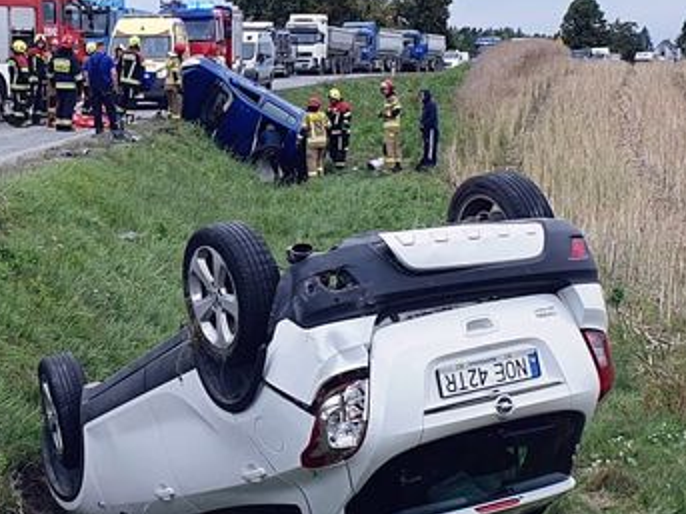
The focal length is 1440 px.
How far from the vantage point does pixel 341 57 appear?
76.0 meters

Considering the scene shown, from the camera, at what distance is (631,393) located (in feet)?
33.5

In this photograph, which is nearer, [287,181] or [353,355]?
[353,355]

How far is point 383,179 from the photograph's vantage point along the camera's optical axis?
78.5 feet

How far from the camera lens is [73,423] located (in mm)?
7174

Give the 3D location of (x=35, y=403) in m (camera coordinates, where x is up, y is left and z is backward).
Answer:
(-0.93, 1.94, -8.99)

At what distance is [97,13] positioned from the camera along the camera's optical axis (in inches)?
1364

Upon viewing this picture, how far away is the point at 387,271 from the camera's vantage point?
5428mm

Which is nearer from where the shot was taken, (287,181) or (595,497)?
(595,497)

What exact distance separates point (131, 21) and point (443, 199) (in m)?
17.5

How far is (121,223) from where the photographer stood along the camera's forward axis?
642 inches

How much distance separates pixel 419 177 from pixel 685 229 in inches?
384

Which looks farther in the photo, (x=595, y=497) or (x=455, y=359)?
(x=595, y=497)

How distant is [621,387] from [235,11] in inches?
1431

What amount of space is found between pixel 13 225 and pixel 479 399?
8505mm

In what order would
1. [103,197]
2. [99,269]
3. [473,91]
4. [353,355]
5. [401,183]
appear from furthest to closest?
[473,91], [401,183], [103,197], [99,269], [353,355]

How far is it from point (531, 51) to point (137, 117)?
99.4ft

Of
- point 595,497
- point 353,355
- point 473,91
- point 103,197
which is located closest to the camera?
point 353,355

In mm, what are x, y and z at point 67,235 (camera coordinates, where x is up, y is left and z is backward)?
(211, 2695, -13888)

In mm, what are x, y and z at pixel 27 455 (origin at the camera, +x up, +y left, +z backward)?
(-1141, 1813, -8169)

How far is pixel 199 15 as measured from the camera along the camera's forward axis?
139 feet

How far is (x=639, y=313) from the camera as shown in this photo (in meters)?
12.4

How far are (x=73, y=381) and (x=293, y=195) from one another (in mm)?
15055
